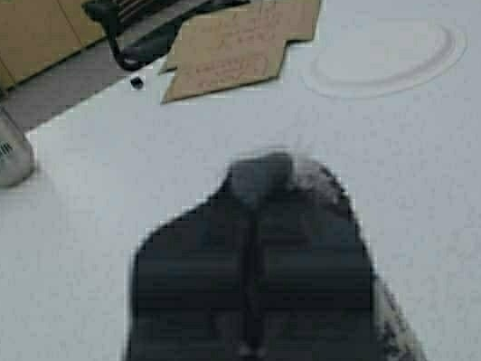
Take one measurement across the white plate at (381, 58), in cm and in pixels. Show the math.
True span ≈ 20.4 cm
Opposite edges: (304, 73), (465, 42)
Span in pixels = sqrt((465 - 304)^2 + (73 - 42)^2) = 164 px
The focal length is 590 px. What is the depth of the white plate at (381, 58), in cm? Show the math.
Distance from the camera = focal length * true span / span in pixels = 590 * 20.4 / 164 = 73.4 cm
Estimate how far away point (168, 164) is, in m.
0.688
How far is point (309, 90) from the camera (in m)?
0.727
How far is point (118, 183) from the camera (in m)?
0.688
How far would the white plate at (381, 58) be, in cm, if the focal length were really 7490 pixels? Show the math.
Distance from the camera = focal length * true span / span in pixels = 7490 * 20.4 / 164 = 931.7 cm
